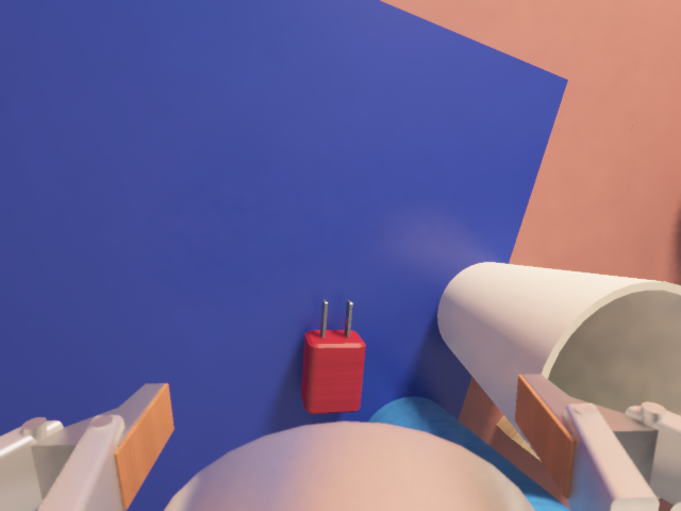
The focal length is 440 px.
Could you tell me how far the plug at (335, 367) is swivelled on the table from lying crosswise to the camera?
86 degrees
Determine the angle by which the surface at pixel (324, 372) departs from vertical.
90 degrees
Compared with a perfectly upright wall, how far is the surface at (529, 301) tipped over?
7 degrees
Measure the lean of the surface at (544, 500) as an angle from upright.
7 degrees
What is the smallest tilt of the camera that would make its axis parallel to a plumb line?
16 degrees
